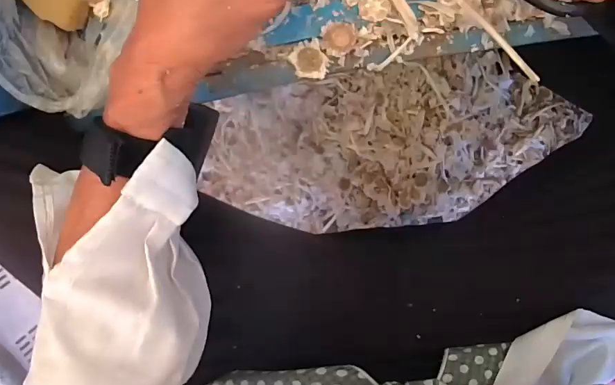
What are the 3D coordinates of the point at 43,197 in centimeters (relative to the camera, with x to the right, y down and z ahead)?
(-15.2, 0.8, 21.4)

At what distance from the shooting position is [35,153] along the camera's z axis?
0.261 metres

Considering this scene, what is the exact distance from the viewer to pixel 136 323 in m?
0.196

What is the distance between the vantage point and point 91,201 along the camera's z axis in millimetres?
195

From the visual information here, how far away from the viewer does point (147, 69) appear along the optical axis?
18.3cm

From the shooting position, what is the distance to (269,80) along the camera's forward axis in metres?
0.307

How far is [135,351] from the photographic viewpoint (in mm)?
199

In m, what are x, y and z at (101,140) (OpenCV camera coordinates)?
(-0.095, -0.022, 0.181)

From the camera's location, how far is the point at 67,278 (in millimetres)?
185

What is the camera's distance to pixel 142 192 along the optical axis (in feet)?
0.631

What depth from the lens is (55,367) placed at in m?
0.186

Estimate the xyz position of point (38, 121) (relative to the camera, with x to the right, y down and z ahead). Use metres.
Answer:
(-0.197, -0.046, 0.265)

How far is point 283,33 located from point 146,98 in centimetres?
14.8
